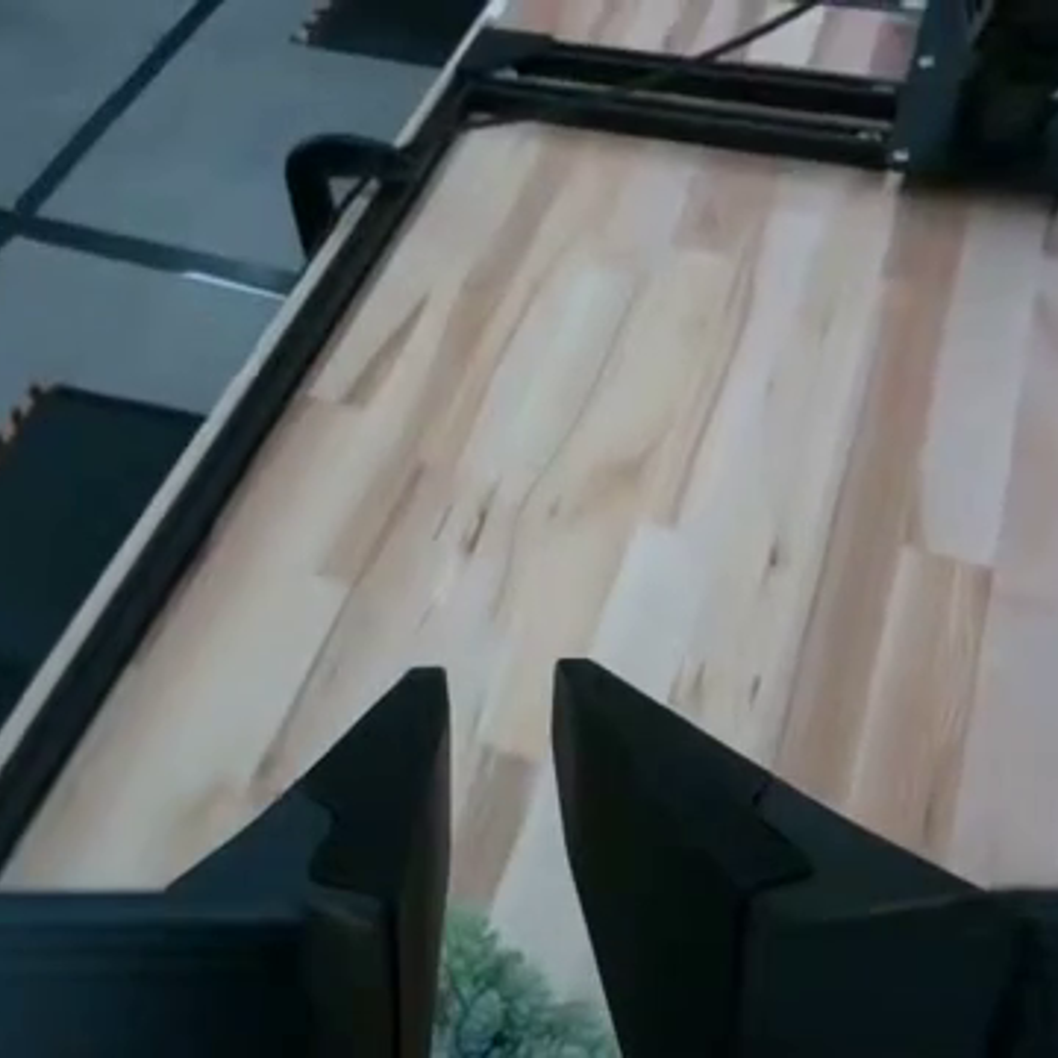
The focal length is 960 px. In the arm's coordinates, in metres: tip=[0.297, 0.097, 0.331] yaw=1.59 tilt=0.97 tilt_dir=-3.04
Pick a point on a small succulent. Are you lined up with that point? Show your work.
Small succulent: at (501, 1015)
Where the gripper would land if it went straight down: (527, 1022)
Error right in the image ≈ -0.009 m
Error up in the image ≈ 0.002 m
Image right, in the arm's axes = (cos(yaw), sin(yaw)) = (cos(1.59), sin(1.59)) = (-0.019, 1.000)
Image up, in the arm's axes = (-sin(yaw), cos(yaw)) = (-1.000, -0.019)
Move = error right × image right + error up × image up = -0.009 × (-0.019, 1.000) + 0.002 × (-1.000, -0.019) = (-0.002, -0.009) m
New position = tip + move = (0.297, 0.097) + (-0.002, -0.009) = (0.295, 0.088) m
Distance to move = √((-0.002)² + (-0.009)²) = 0.009 m
Lined up (within 0.02 m)? 0.009 < 0.02, so yes
